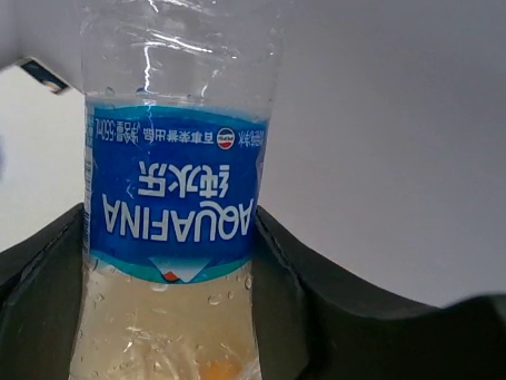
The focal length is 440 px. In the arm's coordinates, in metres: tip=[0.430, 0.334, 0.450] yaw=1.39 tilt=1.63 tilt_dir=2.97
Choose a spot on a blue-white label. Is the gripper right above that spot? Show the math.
Blue-white label: pixel (174, 173)
Spot straight below the gripper: (169, 214)
Gap right in the image ≈ -0.004 m
Gap up in the image ≈ -0.016 m (measured in the arm's xy plane; from this camera angle, the point appears above the landing spot)
Image right, in the arm's axes = (cos(yaw), sin(yaw)) = (cos(1.39), sin(1.39)) = (0.180, 0.984)
Image up, in the arm's axes = (-sin(yaw), cos(yaw)) = (-0.984, 0.180)
Move = gap right × image right + gap up × image up = -0.004 × (0.180, 0.984) + (-0.016) × (-0.984, 0.180) = (0.015, -0.007) m
New position = tip + move = (0.430, 0.334) + (0.015, -0.007) = (0.445, 0.327) m
Length of the move = √(0.015² + (-0.007)²) = 0.017 m
Lined up (within 0.02 m)? 0.017 < 0.02, so yes
